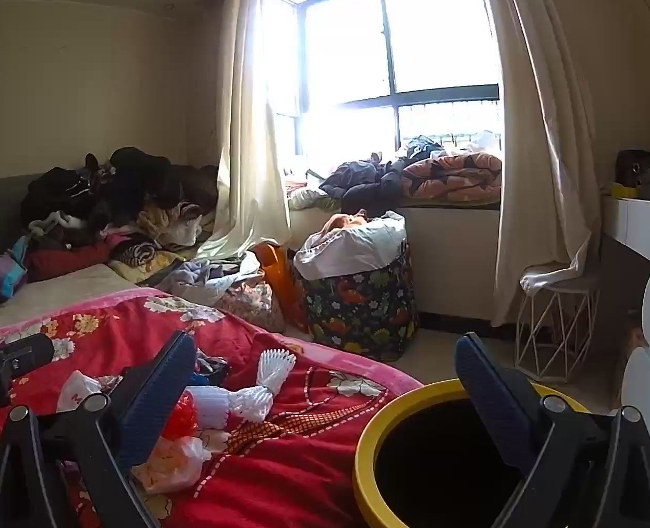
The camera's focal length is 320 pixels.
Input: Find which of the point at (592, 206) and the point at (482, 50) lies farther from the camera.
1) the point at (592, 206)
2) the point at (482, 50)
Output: 2)
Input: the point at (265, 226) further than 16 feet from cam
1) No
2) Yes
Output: 1)
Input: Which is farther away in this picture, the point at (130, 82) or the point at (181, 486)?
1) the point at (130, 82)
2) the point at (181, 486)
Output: 1)
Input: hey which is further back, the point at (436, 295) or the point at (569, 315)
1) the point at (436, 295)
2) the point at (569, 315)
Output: 1)
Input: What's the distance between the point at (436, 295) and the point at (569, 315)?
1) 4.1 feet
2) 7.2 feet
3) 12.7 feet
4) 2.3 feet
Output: 4)
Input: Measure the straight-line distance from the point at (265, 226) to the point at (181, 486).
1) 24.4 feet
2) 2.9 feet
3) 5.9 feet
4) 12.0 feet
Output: 3)
